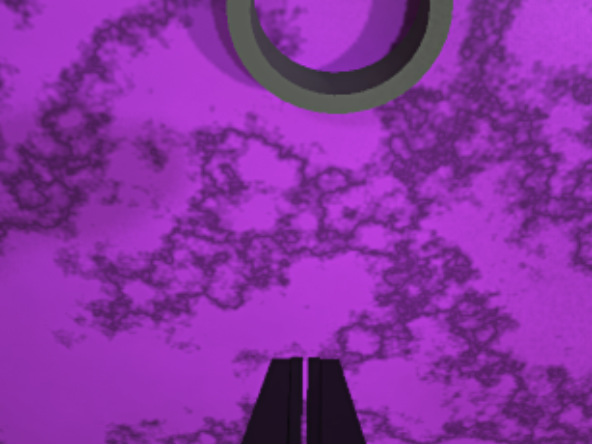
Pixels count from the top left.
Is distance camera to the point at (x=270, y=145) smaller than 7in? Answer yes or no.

no

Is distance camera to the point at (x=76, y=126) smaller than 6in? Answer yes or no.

no

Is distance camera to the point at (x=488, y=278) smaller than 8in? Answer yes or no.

no

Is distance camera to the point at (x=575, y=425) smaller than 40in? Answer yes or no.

yes

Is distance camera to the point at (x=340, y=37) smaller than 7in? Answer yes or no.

no

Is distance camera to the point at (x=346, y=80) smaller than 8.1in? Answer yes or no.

no

